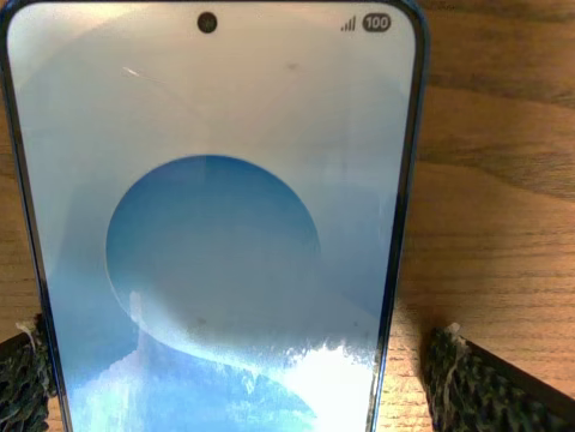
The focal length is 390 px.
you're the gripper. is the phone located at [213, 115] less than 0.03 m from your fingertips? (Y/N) N
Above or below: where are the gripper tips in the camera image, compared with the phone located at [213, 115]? below
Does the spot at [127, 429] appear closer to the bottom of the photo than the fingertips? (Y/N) Y
